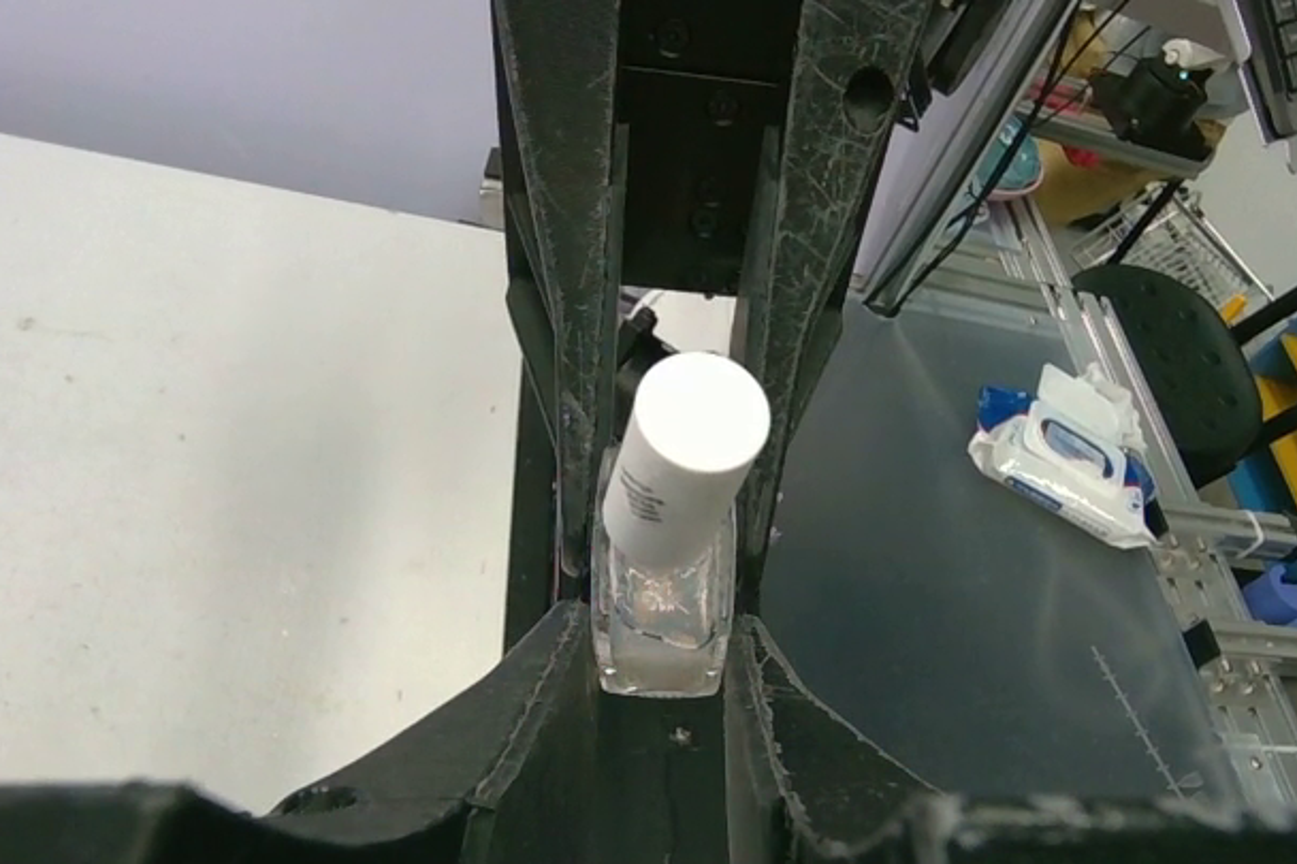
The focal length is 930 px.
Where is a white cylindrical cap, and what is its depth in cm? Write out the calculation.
Pixel: (700, 421)
Endpoints: (625, 432), (736, 487)
Span in pixels = sqrt((736 - 625)^2 + (487 - 432)^2) = 124 px
Real span ≈ 1.4 cm
Depth = focal length * real span / span in pixels = 930 * 1.4 / 124 = 10.5 cm
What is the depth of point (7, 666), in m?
0.473
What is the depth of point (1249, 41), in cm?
52.8
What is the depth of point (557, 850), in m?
0.110
